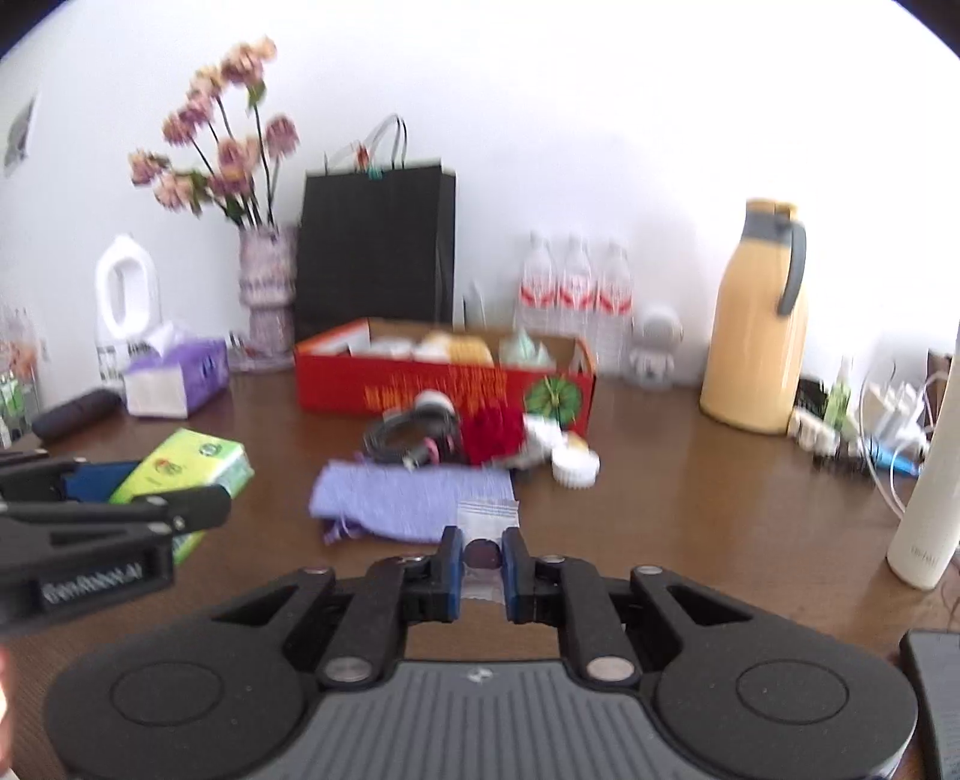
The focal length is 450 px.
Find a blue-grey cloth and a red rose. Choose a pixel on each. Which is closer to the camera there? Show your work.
Blue-grey cloth: at (358, 499), depth ≈ 29.0 cm
Red rose: at (491, 434), depth ≈ 35.8 cm
Comparison: 29.0 < 35.8
Closer: blue-grey cloth
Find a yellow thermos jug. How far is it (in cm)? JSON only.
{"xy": [755, 356], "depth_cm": 49.0}
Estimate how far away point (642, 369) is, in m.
0.685
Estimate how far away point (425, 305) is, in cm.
65.4
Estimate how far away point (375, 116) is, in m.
0.649
